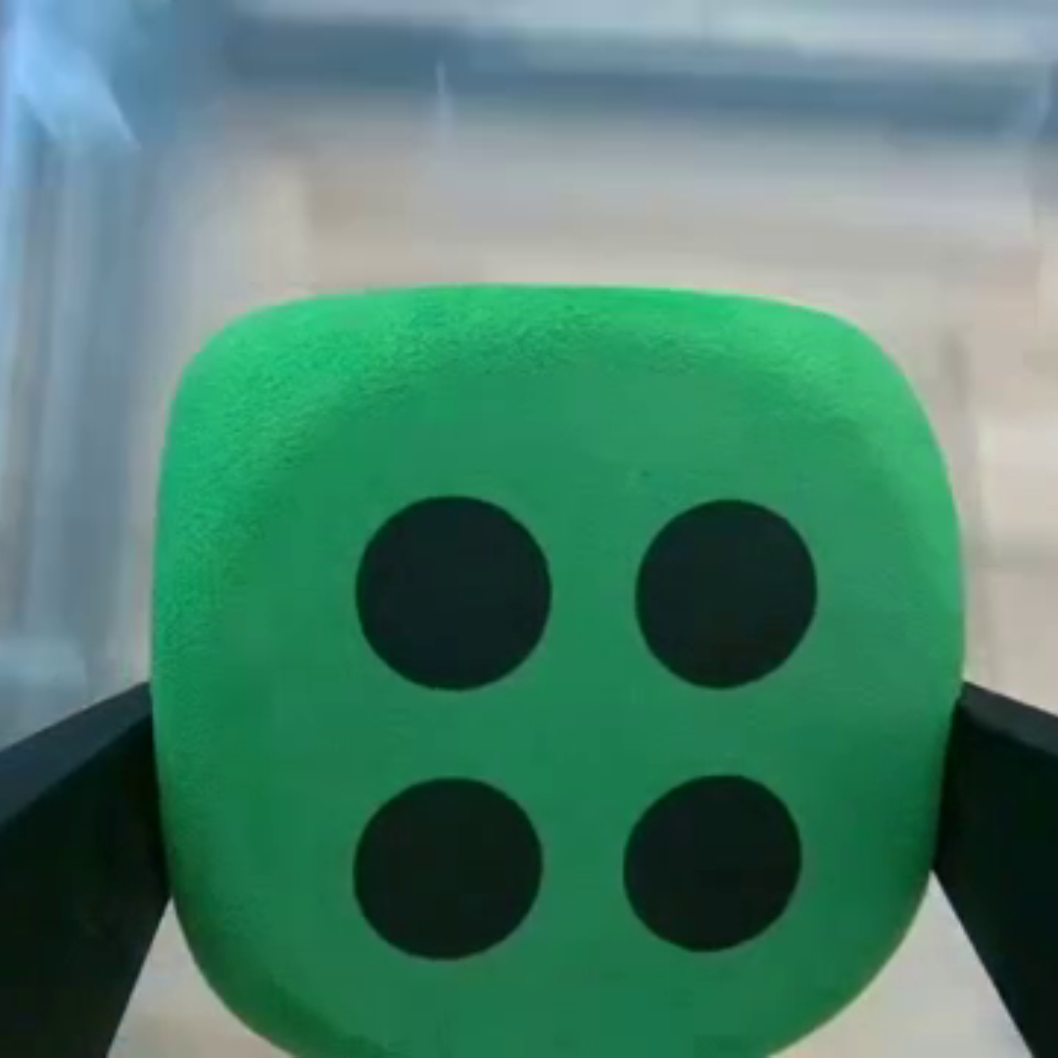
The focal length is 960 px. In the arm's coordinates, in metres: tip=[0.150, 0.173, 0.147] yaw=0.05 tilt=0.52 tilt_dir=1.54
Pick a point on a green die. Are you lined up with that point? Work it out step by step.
Green die: at (548, 662)
Spot straight below the gripper: (555, 702)
Gap right in the picture ~ -0.005 m
Gap up in the picture ~ 0.004 m
Picture right, in the arm's axes = (cos(yaw), sin(yaw)) = (cos(0.05), sin(0.05)) = (0.999, 0.050)
Picture up, in the arm's axes = (-sin(yaw), cos(yaw)) = (-0.050, 0.999)
Move = gap right * picture right + gap up * picture up = -0.005 * (0.999, 0.050) + 0.004 * (-0.050, 0.999) = (-0.005, 0.004) m
Target = tip + move = (0.150, 0.173) + (-0.005, 0.004) = (0.145, 0.177) m
Distance to move = sqrt((-0.005)**2 + 0.004**2) = 0.006 m
Lined up (within 0.02 m)? 0.006 < 0.02, so yes
